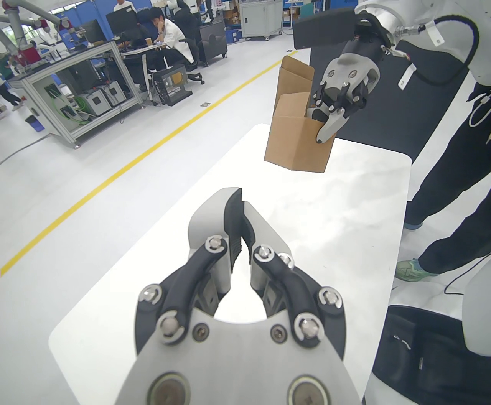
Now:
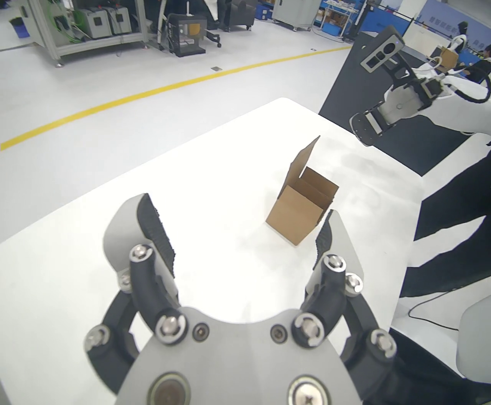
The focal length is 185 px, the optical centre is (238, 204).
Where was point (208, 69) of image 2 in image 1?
[198, 108]
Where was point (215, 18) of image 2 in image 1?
[192, 61]
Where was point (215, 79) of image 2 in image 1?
[206, 115]
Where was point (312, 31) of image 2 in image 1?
[284, 33]
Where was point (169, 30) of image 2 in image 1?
[156, 87]
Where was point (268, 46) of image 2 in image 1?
[246, 64]
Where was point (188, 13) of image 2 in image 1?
[167, 67]
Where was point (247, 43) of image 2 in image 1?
[227, 70]
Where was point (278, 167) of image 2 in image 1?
[261, 194]
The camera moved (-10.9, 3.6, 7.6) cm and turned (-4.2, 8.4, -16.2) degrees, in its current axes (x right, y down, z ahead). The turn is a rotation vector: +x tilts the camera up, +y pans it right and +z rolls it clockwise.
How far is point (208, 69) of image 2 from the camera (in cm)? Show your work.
In image 1: (198, 108)
Lens distortion: small
With the camera's turn undone = (198, 108) rotated by (4.2, -8.4, 16.2) degrees = (200, 75)
Parallax in x = 200 - 208 = -8 px, too small to triangulate
Depth ≈ 229.2 cm
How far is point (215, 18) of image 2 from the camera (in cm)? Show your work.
In image 1: (192, 61)
Lens distortion: too large to triangulate
Depth ≈ 257.1 cm
